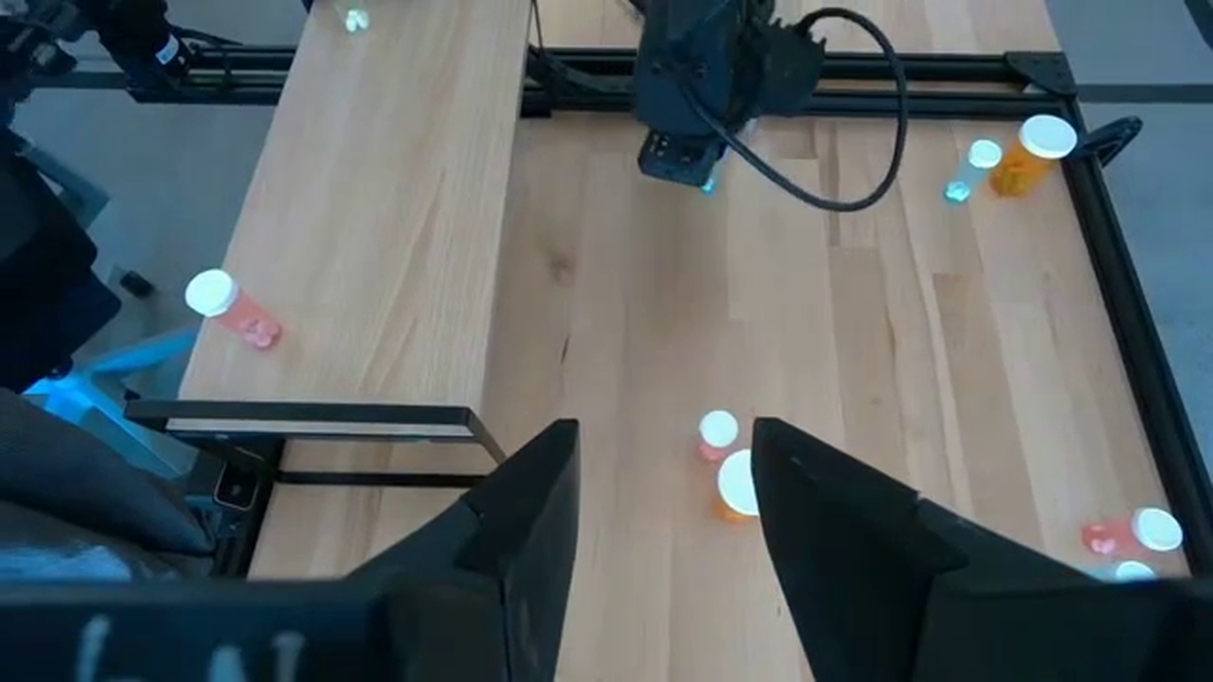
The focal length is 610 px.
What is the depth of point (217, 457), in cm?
45.7
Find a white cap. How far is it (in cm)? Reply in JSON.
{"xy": [213, 290], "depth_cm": 35.1}
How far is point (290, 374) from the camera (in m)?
0.393
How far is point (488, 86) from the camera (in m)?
0.494
